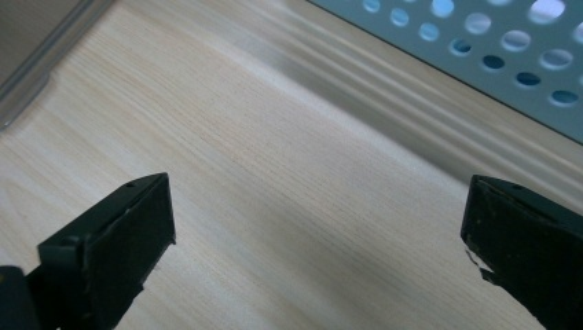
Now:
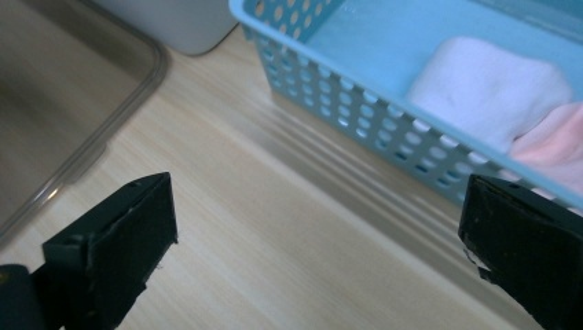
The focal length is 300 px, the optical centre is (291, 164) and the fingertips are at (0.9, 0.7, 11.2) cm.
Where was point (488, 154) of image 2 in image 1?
out of view
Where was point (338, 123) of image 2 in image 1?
[390, 22]
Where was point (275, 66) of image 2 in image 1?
out of view
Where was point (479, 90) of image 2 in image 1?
out of view
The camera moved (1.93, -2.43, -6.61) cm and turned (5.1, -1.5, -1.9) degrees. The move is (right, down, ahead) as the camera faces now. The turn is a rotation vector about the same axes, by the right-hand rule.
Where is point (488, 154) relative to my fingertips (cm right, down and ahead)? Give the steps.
In image 1: out of view, so can't triangulate
Depth by eye ≈ 12.9 cm
Right of the camera = (x − centre x) × depth / focal length = (488 − 291) × 12.9 / 300 = 8.5 cm
Down from the camera = (y − centre y) × depth / focal length = (154 − 164) × 12.9 / 300 = -0.4 cm
Offset = (right, down, depth) − fingertips = (8.5, -0.4, 12.9) − (0.9, 0.7, 11.2) = (7.6, -1.1, 1.7) cm
Would the fingertips close on that exact spot? no
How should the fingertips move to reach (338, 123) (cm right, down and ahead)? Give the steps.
In image 1: (390, 22)
Lens distortion: small
Without the rotation = (390, 22) rotated by (-5.1, 1.5, 1.9) degrees = (399, 56)
Shift in y = 56 − 123 = -67 px
Pixels from centre = 56 − 164 = -108 px
Depth = (focal length × move down − pixels from centre × move ahead) / shift = (300 × (-2.43) − (-108) × (-6.61)) / (-67) = (-729 − 713.88) / (-67) = -1442.88 / (-67) = 21.5 cm
Right of the camera = (x − centre x) × depth / focal length = (338 − 291) × 21.5 / 300 = 3.4 cm
Down from the camera = (y − centre y) × depth / focal length = (123 − 164) × 21.5 / 300 = -2.9 cm
Offset = (right, down, depth) − fingertips = (3.4, -2.9, 21.5) − (0.9, 0.7, 11.2) = (2.5, -3.6, 10.3) cm
Would the fingertips close on that exact spot? no
